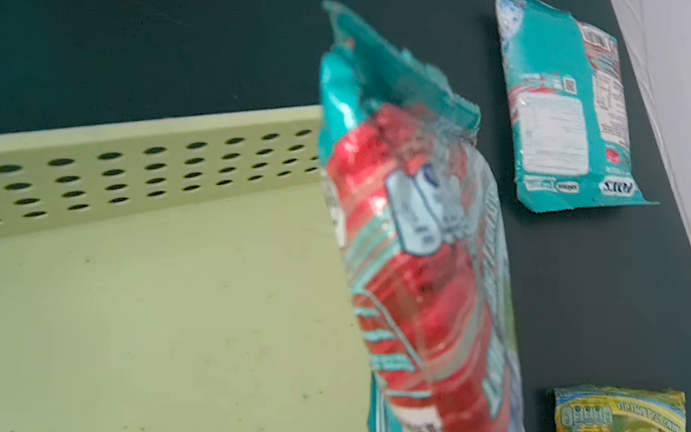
Taking the glossy teal bag @ (x=425, y=290) as the closer one, how much farther is the perforated plastic basket @ (x=49, y=173)? A rough figure will do. Reply in plain English.
=> Roughly 17 centimetres.
Compute the depth of the surface at (x=62, y=290) in camera coordinates. A rough figure will do. Reply in plain English.
=> It's about 28 centimetres away.
What depth does the camera see the surface at (x=609, y=379) at? A rough figure will do. Reply in plain English.
=> The depth is 37 centimetres.
What's the distance to the surface at (x=391, y=201) from the camera position? A rough figure will do. Reply in plain English.
=> Looks like 7 centimetres.
If you measured straight from the glossy teal bag @ (x=425, y=290) to the perforated plastic basket @ (x=49, y=173) with a ruler, what would you get? A rough figure will do. Reply in plain English.
=> Roughly 21 centimetres in a straight line.
Compared with the surface at (x=213, y=135), is the surface at (x=421, y=7) farther from the camera? Answer yes or no.
=> yes
